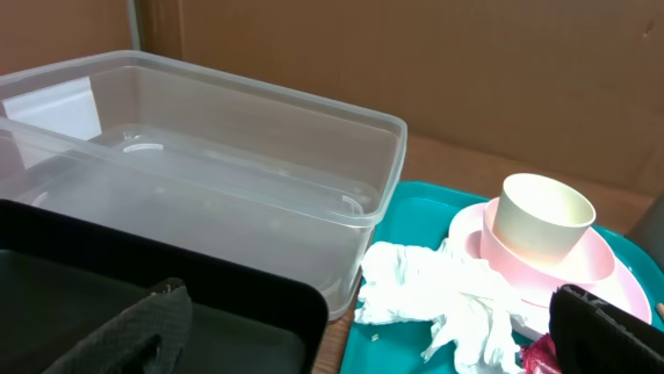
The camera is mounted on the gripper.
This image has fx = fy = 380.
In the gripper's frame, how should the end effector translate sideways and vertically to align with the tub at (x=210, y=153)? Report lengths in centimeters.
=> The in-plane displacement from the gripper axis to the tub at (x=210, y=153) amounts to 19.3 centimeters to the left and 11.1 centimeters down.
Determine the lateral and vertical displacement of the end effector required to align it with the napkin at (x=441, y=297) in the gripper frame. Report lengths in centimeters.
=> Move 5.0 centimeters to the right and 13.1 centimeters down.
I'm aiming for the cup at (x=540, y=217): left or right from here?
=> Should be right.
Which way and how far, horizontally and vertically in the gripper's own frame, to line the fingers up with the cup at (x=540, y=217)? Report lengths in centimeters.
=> The in-plane displacement from the gripper axis to the cup at (x=540, y=217) amounts to 13.0 centimeters to the right and 9.1 centimeters down.
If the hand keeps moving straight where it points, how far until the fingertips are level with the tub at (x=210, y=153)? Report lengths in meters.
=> The tub at (x=210, y=153): 0.336 meters.
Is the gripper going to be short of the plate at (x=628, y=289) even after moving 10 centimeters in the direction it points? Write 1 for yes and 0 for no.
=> 1
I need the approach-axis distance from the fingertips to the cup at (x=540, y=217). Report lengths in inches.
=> I'd say 6.8 inches.
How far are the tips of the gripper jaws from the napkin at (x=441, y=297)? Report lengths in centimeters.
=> The napkin at (x=441, y=297) is 19.1 centimeters away.
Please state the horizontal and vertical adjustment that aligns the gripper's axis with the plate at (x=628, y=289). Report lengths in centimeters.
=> To line the gripper up with the plate at (x=628, y=289) in its own frame, it should move 24.4 centimeters to the right and 19.0 centimeters down.
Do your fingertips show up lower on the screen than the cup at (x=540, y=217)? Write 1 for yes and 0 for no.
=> 1.
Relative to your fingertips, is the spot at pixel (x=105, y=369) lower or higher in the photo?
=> In the photo, the spot at pixel (x=105, y=369) appears lower than the fingertips.
